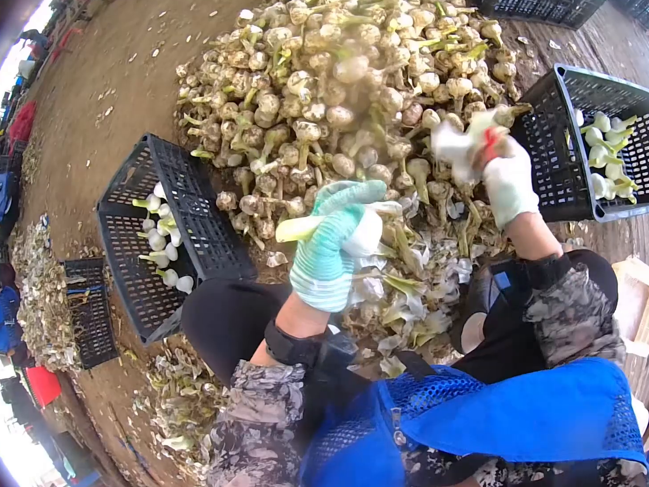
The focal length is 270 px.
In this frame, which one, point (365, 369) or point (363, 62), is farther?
point (365, 369)

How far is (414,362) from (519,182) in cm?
31.3

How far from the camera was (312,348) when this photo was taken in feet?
0.858

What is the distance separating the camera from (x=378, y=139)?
1.802ft

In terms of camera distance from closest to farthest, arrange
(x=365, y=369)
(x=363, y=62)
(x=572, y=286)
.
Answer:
(x=572, y=286) → (x=363, y=62) → (x=365, y=369)

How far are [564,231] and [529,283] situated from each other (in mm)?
409

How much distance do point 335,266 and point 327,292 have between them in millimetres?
26

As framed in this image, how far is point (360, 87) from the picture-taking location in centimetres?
50.9

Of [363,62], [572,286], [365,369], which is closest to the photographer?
[572,286]

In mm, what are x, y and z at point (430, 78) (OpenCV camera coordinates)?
(221, -371, 493)

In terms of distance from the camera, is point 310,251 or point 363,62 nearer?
point 310,251

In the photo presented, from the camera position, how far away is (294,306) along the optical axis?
26.4cm

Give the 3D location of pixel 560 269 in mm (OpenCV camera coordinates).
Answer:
(247, 26, 209)

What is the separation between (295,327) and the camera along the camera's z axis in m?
0.261

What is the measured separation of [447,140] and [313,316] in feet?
0.882

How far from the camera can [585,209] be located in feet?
0.965

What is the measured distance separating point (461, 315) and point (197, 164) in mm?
826

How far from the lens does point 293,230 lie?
0.235 meters

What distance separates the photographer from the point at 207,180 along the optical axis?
71.1 centimetres

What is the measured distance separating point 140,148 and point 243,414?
616 millimetres

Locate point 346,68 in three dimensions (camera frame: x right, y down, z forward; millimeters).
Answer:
(32, -348, 461)

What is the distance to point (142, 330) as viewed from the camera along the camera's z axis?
525 mm
